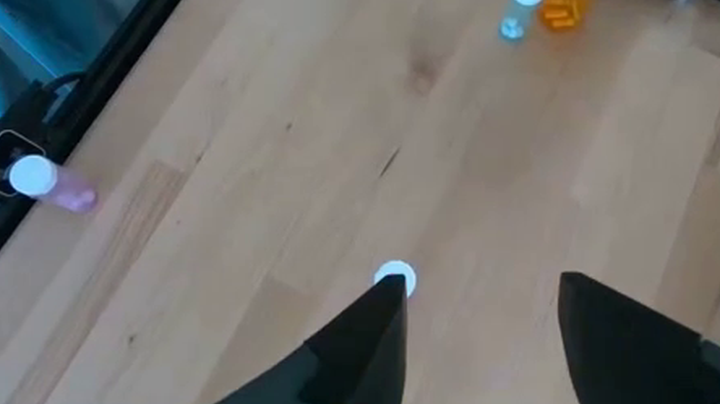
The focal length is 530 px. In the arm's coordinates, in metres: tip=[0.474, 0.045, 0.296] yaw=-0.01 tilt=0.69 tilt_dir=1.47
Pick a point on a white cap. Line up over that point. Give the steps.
White cap: pixel (34, 172)
Spot straight below the gripper: (418, 362)
Offset right in the picture ≈ -0.264 m
Offset up in the picture ≈ 0.119 m
Picture right, in the arm's axes = (cos(yaw), sin(yaw)) = (cos(-0.01), sin(-0.01)) = (1.000, -0.010)
Picture up, in the arm's axes = (-sin(yaw), cos(yaw)) = (0.010, 1.000)
Move = offset right * picture right + offset up * picture up = -0.264 * (1.000, -0.010) + 0.119 * (0.010, 1.000) = (-0.263, 0.122) m
Target = tip + move = (0.474, 0.045) + (-0.263, 0.122) = (0.211, 0.167) m
Distance to move = sqrt((-0.263)^2 + 0.122^2) = 0.290 m
Lined up before the move (within 0.02 m)? 0.290 >= 0.02, so no
